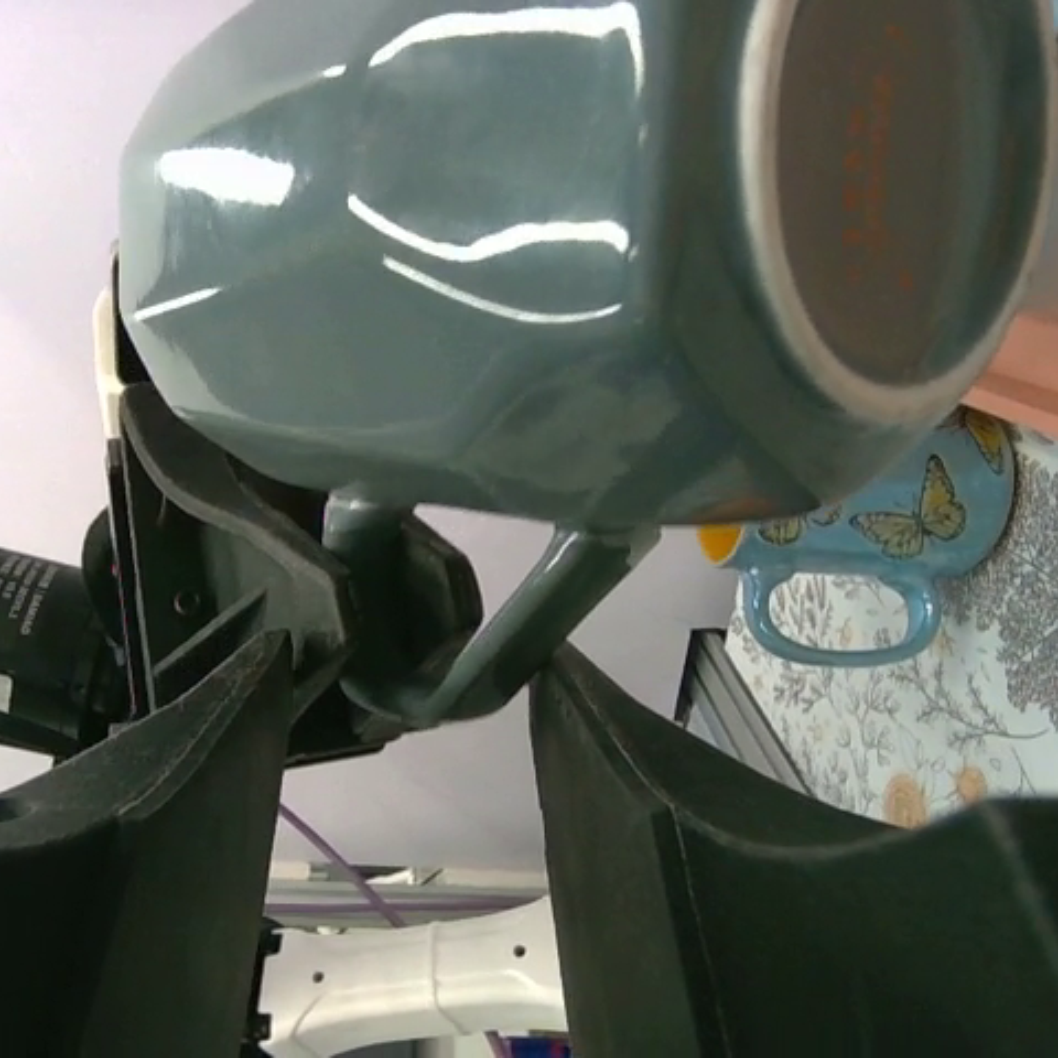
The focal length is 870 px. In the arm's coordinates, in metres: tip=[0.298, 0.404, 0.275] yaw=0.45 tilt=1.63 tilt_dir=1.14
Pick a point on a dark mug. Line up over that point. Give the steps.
Dark mug: at (563, 331)
Where the gripper would land: (411, 649)
Error right in the image ≈ 0.037 m
Error up in the image ≈ -0.076 m, after correcting for the viewing angle (in raw pixels, the point is above the landing spot)
Image right, in the arm's axes = (cos(yaw), sin(yaw)) = (cos(0.45), sin(0.45)) = (0.900, 0.435)
Image up, in the arm's axes = (-sin(yaw), cos(yaw)) = (-0.435, 0.900)
Move = error right × image right + error up × image up = 0.037 × (0.900, 0.435) + (-0.076) × (-0.435, 0.900) = (0.066, -0.052) m
New position = tip + move = (0.298, 0.404) + (0.066, -0.052) = (0.364, 0.352) m
Length of the move = √(0.066² + (-0.052)²) = 0.084 m
Already lined up (within 0.02 m)? 0.084 ≥ 0.02, so no
